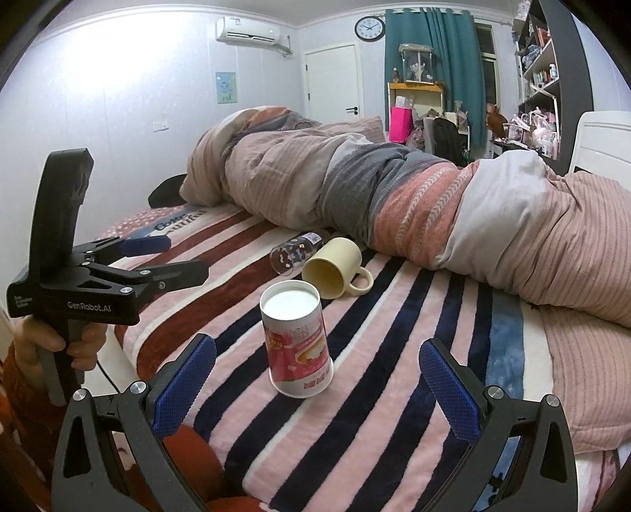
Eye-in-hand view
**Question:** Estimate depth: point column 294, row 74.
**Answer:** approximately 2663 millimeters

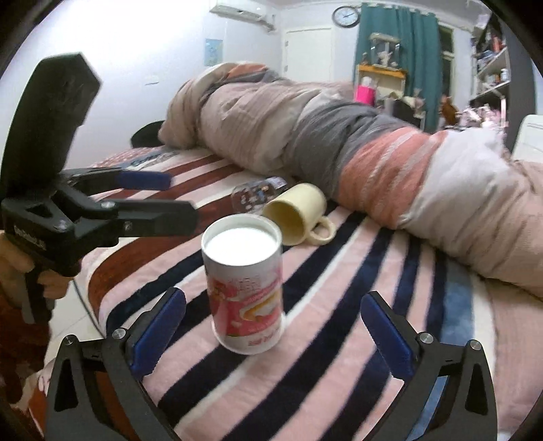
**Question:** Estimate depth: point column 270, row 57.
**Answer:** approximately 2463 millimeters

